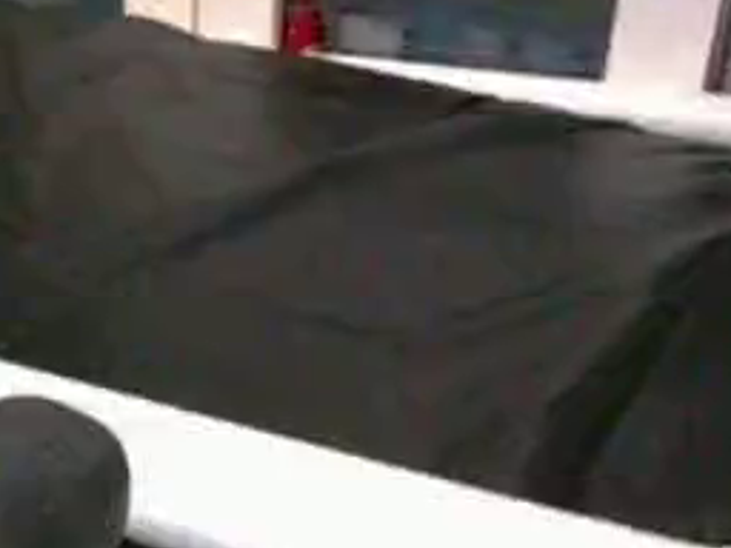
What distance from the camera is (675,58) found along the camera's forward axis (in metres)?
0.696

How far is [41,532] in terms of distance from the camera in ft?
0.271

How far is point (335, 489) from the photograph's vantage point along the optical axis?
0.801ft

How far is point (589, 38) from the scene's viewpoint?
75.1cm

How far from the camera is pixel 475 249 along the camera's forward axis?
0.455 m

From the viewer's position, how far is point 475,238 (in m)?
0.468

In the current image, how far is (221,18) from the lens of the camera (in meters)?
0.838

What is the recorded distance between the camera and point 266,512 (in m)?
0.242
